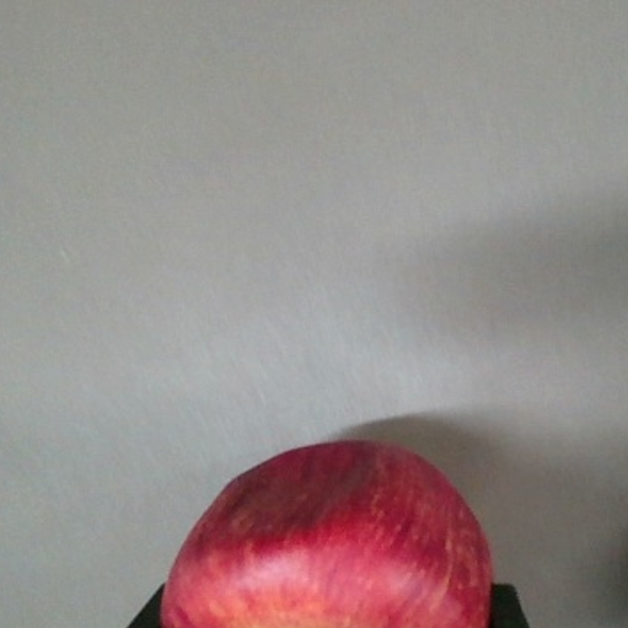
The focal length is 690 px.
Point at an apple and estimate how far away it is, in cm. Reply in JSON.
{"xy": [327, 607], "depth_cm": 12.1}
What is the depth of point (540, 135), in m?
0.173
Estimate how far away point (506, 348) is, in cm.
18.0
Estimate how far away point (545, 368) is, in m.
0.178
